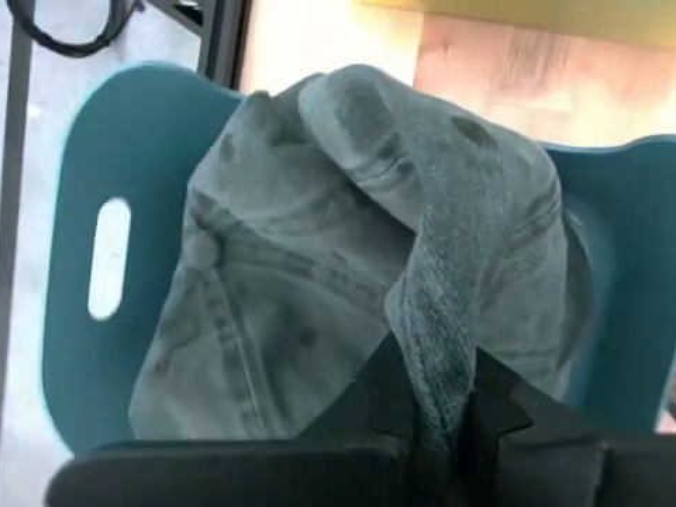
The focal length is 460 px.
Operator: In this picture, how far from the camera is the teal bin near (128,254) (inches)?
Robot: 9.6
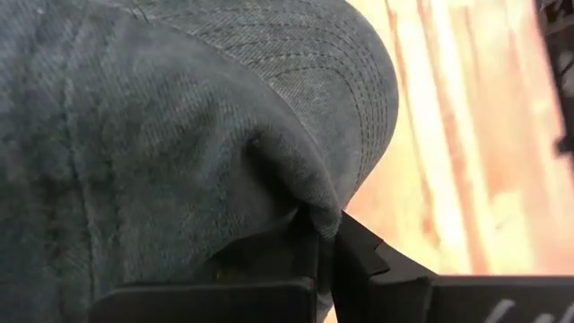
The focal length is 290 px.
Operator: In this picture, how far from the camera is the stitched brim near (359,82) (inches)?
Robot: 4.3
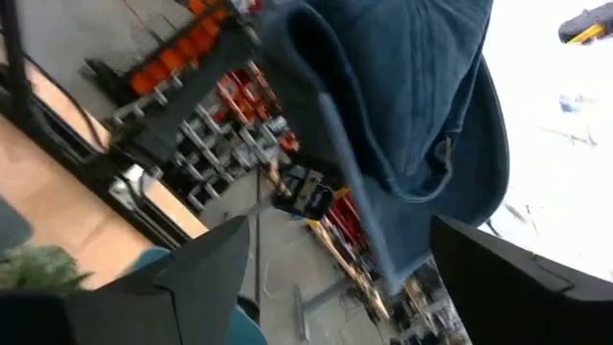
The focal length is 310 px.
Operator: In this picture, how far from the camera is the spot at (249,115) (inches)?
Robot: 92.8
